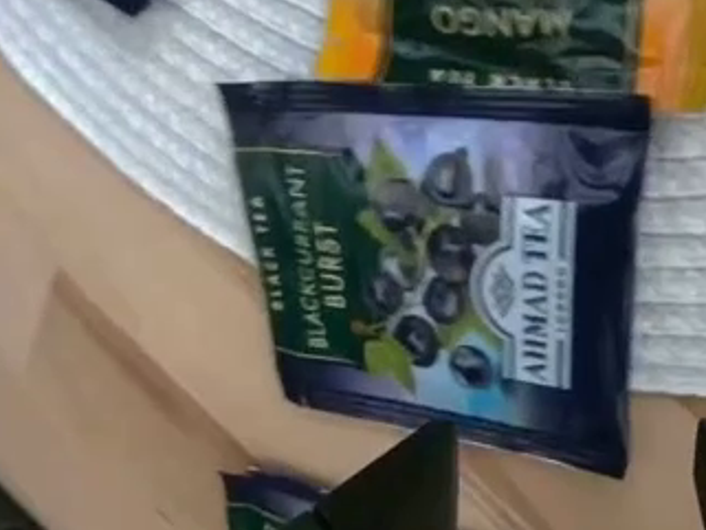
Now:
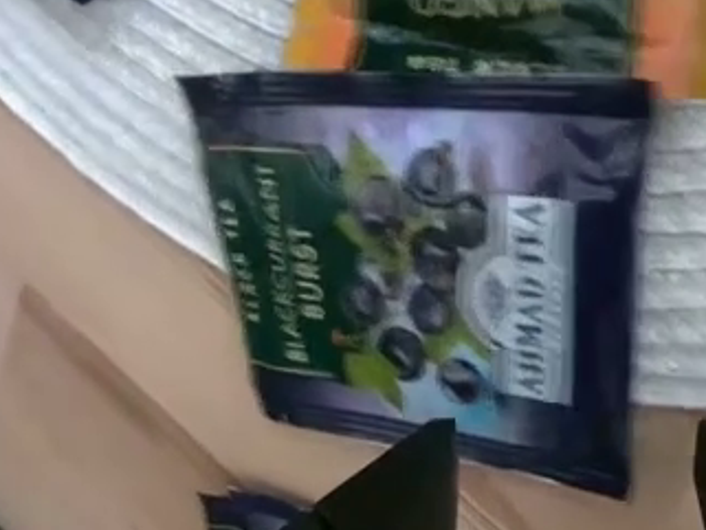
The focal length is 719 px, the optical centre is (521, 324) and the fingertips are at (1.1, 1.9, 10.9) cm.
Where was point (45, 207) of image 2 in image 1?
[82, 201]
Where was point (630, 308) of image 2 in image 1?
[628, 302]
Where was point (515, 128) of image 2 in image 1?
[525, 136]
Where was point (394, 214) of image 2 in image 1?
[414, 213]
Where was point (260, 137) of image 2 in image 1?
[291, 140]
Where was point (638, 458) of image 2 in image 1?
[634, 441]
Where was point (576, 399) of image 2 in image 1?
[575, 384]
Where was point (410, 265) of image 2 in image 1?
[426, 259]
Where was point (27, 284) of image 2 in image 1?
[61, 273]
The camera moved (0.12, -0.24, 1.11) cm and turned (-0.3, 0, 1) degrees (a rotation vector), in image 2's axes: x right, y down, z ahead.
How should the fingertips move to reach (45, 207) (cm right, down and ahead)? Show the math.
Same point in image 1: (82, 201)
Lens distortion: small
Corrected for the turn = (82, 201) rotated by (0.3, 0, -1) degrees = (79, 205)
Shift in x = 79 - 45 = 34 px
Pixels from centre = 79 - 521 = -442 px
Depth = (focal length · move right - pixels from centre · move ahead) / shift = (719 · 0.12 - (-442) · 1.11) / 34 = (86.28 - (-490.62)) / 34 = 576.9 / 34 = 17.0 cm
Right of the camera = (x - centre x) · depth / focal length = (45 - 521) · 17.0 / 719 = -11.3 cm
Down from the camera = (y - centre y) · depth / focal length = (207 - 324) · 17.0 / 719 = -2.8 cm
Offset = (right, down, depth) - fingertips = (-11.3, -2.8, 17.0) - (1.1, 1.9, 10.9) = (-12.4, -4.7, 6.1) cm
Is that point where the fingertips would close? no
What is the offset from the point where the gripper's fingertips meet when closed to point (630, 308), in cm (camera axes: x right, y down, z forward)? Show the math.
Same point in image 1: (628, 302)
Lens distortion: small
Corrected for the turn = (628, 302) rotated by (0.3, 0, -1) degrees = (628, 296)
Shift in y = 296 - 308 = -12 px
Pixels from centre = 296 - 324 = -28 px
Depth = (focal length · move down - pixels from centre · move ahead) / shift = (719 · (-0.24) - (-28) · 1.11) / (-12) = (-172.56 - (-31.08)) / (-12) = -141.48 / (-12) = 11.8 cm
Right of the camera = (x - centre x) · depth / focal length = (630 - 521) · 11.8 / 719 = 1.8 cm
Down from the camera = (y - centre y) · depth / focal length = (308 - 324) · 11.8 / 719 = -0.3 cm
Offset = (right, down, depth) - fingertips = (1.8, -0.3, 11.8) - (1.1, 1.9, 10.9) = (0.7, -2.2, 0.9) cm
Is that point where the fingertips would close? no
